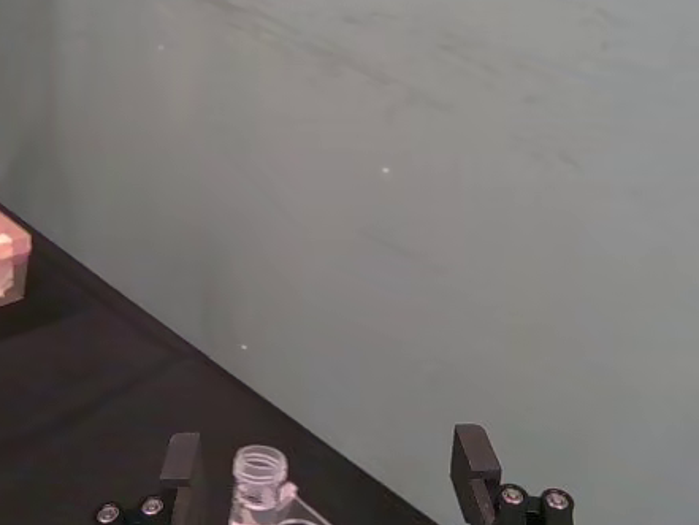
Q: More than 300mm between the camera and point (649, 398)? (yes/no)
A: Yes
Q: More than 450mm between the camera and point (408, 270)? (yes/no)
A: Yes
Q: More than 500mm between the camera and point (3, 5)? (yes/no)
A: Yes
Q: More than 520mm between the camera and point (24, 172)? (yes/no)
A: Yes
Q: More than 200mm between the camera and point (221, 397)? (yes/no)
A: Yes
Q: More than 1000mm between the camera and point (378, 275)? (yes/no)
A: No
